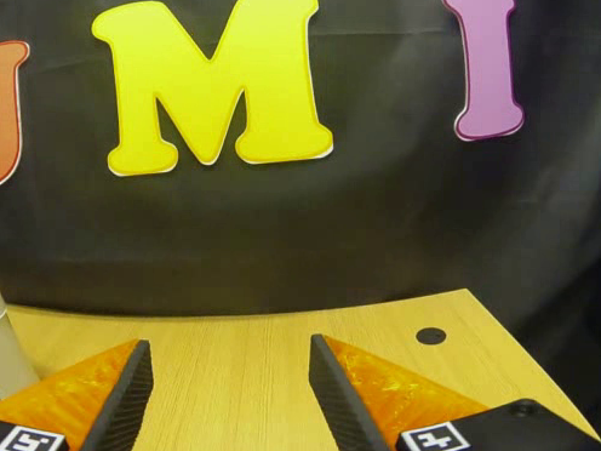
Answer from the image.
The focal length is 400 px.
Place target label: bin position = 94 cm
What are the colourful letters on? The black cloth backdrop.
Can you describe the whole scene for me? A two-fingered gripper with orange pads reaches over a light wooden tabletop. Behind it hangs a black cloth decorated with large colourful letters, including a yellow M. A pale object is partly visible at the left edge.
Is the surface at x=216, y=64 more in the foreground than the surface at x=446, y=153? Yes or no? Yes
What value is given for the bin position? The bin position is given as 94 cm.
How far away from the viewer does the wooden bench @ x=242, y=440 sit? ~458 mm
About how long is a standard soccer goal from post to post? A standard soccer goal is about 7.32 metres wide between the posts.
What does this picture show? It shows a gripper's open fingers above a wooden surface, with bright letters on a dark backdrop behind.
